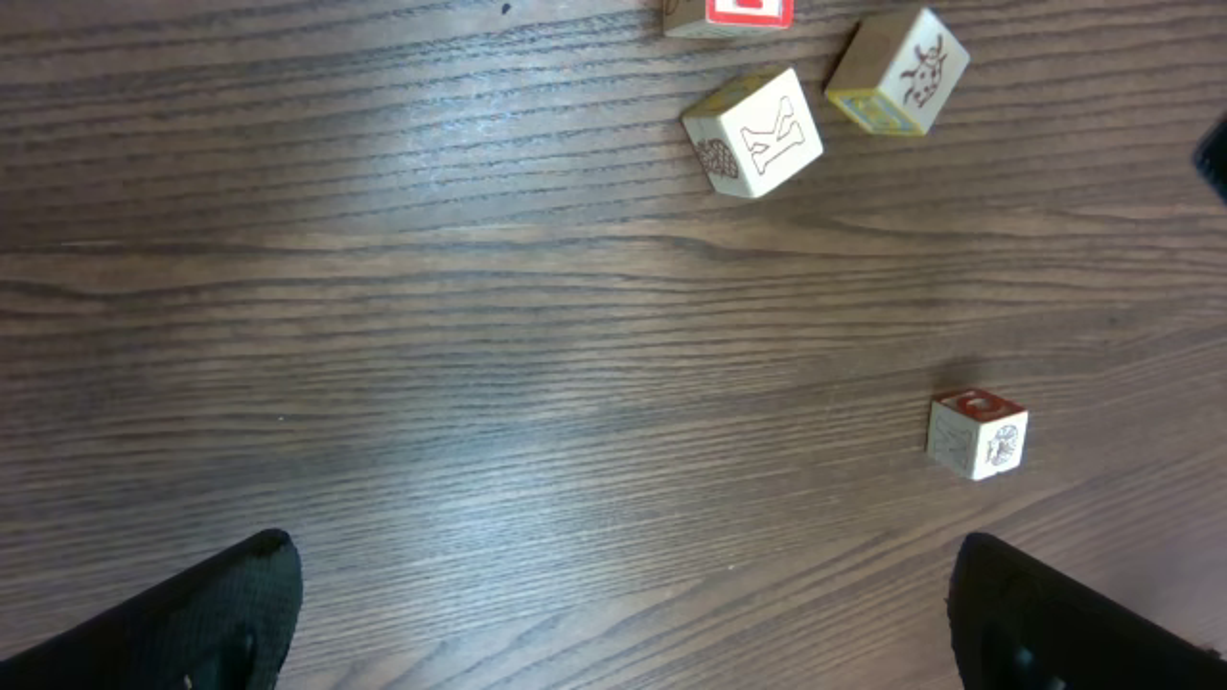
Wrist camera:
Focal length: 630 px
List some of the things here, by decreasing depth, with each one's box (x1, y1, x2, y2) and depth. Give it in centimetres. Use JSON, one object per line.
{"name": "white wooden block", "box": [928, 389, 1028, 481], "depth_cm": 28.1}
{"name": "white wooden block", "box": [826, 8, 970, 136], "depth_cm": 20.6}
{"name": "white wooden block", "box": [683, 67, 822, 197], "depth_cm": 19.5}

